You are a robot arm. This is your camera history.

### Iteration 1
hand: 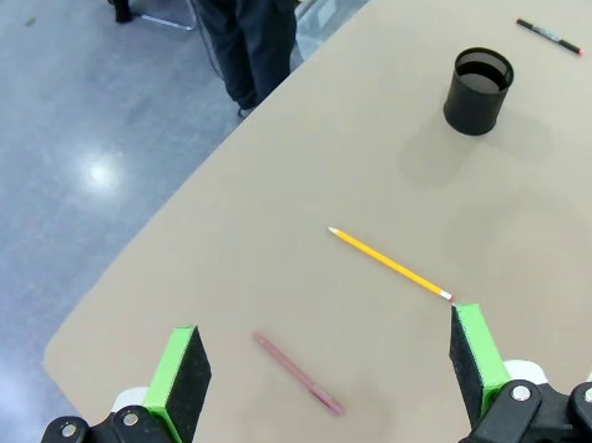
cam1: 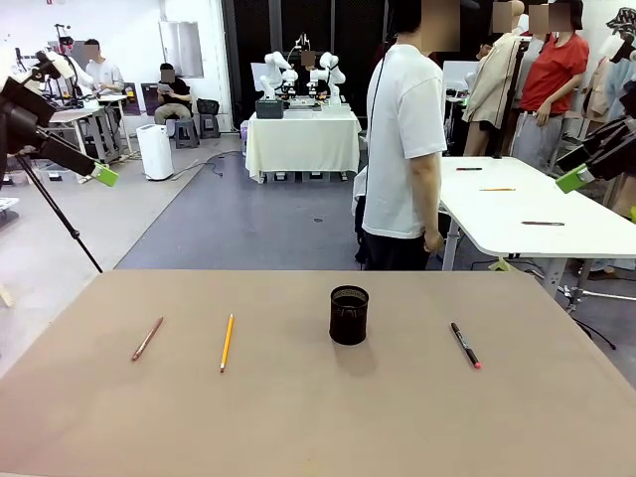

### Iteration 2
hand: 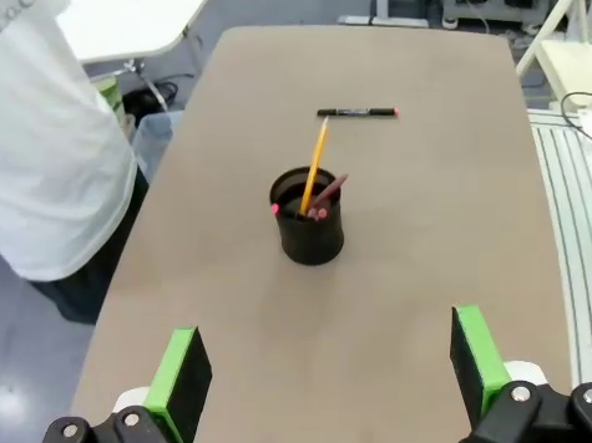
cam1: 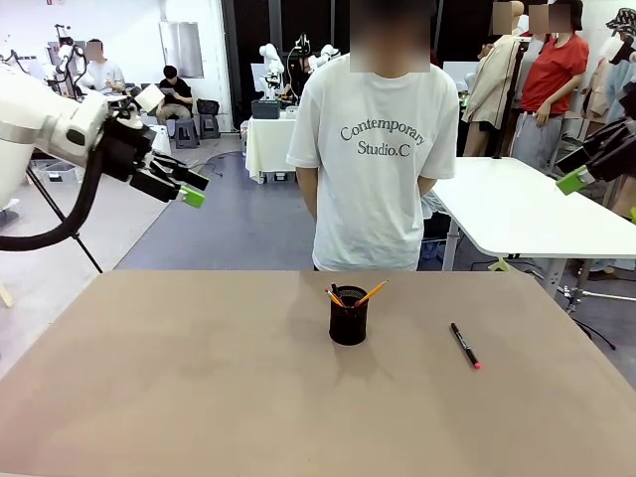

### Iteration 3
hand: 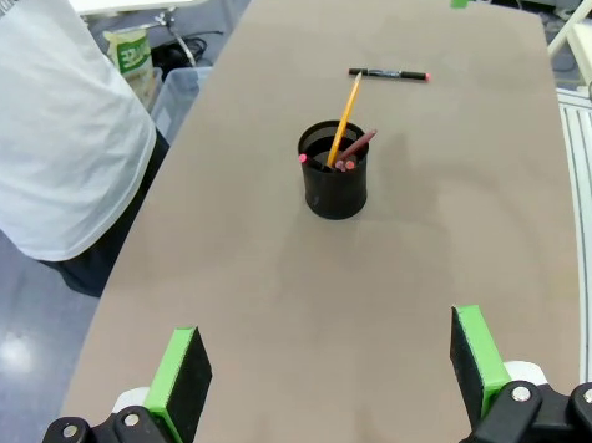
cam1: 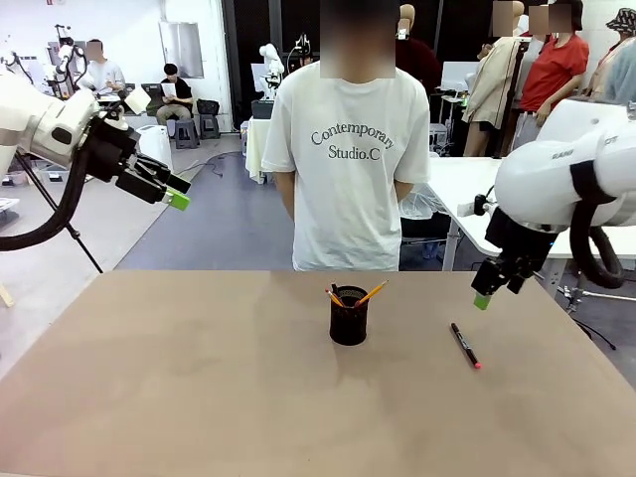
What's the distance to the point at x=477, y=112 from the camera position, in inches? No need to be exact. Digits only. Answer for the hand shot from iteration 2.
28
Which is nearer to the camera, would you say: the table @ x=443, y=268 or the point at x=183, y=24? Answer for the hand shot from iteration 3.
table @ x=443, y=268
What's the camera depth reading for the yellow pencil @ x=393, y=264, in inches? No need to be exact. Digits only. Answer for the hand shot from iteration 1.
22
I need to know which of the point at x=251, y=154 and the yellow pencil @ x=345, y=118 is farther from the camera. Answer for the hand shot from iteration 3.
point at x=251, y=154
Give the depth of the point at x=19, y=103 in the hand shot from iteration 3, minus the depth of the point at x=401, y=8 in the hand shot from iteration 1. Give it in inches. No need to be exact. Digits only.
-8
